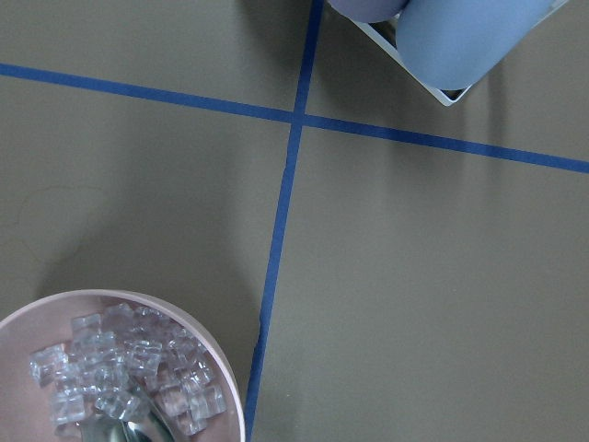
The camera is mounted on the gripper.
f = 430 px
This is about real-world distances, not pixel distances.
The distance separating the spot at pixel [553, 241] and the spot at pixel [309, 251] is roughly 21.9 cm.
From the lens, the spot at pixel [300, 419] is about 38.4 cm away.
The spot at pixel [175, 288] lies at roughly 37.9 cm from the camera.
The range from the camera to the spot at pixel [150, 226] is 37.7 cm.
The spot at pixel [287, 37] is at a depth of 37.4 cm.
